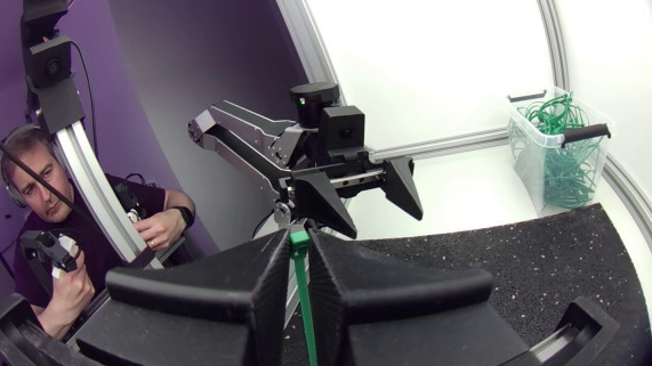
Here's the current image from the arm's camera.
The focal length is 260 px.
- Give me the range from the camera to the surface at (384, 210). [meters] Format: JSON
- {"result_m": 0.590}
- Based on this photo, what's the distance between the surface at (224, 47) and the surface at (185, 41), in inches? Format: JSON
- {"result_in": 14.1}
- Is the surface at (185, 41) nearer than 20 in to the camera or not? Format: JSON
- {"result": false}
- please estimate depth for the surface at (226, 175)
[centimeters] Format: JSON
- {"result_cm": 160.1}
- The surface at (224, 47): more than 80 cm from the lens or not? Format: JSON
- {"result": true}
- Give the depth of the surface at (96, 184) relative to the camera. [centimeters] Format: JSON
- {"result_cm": 17.7}
